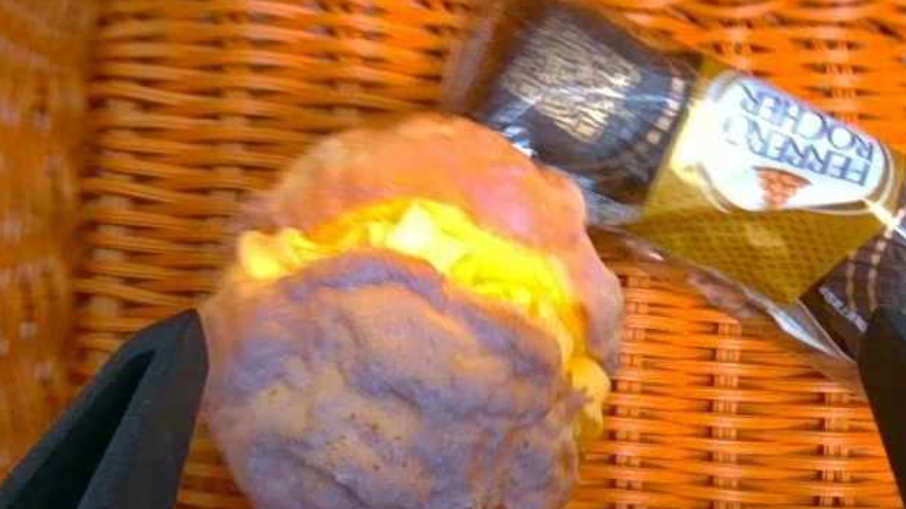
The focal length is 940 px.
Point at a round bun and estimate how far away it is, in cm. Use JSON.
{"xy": [407, 361], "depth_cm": 14.9}
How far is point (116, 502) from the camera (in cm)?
8.8
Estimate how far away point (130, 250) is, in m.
0.207
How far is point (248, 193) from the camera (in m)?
0.208
